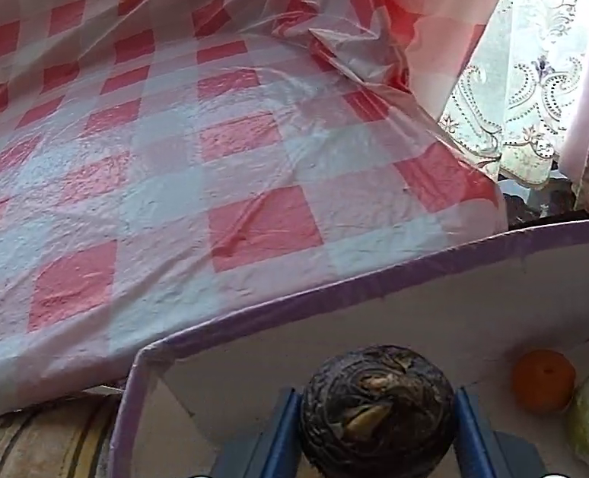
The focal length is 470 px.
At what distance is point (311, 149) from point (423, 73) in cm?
15.3

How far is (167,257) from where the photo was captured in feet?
0.804

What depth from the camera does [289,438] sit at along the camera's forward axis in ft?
0.330

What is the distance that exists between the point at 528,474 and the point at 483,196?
19.0 centimetres

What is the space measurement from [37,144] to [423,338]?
39.7 centimetres

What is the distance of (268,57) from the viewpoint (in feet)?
1.504

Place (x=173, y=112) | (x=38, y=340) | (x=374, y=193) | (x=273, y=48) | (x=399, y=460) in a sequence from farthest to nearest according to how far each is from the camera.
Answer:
(x=273, y=48) > (x=173, y=112) > (x=374, y=193) > (x=38, y=340) > (x=399, y=460)

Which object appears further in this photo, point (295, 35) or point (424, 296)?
point (295, 35)

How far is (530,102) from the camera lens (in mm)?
980

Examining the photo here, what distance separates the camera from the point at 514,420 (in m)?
0.250

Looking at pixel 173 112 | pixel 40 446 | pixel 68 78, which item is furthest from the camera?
pixel 68 78

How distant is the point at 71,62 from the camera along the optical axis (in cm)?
57.8

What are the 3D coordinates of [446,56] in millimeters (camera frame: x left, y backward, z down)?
(-125, -372, -162)

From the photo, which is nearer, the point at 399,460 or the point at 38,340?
the point at 399,460

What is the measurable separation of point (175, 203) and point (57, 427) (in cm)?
14.7

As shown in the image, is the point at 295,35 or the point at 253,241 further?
the point at 295,35

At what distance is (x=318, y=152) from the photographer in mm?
299

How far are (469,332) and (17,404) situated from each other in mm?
248

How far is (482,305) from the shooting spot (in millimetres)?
233

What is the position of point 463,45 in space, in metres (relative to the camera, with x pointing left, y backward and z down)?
(-0.139, -0.367, -0.173)

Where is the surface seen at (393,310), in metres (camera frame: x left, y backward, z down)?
(-0.047, -0.219, 0.034)

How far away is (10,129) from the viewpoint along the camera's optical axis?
1.555 feet

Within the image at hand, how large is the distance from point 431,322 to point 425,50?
250mm
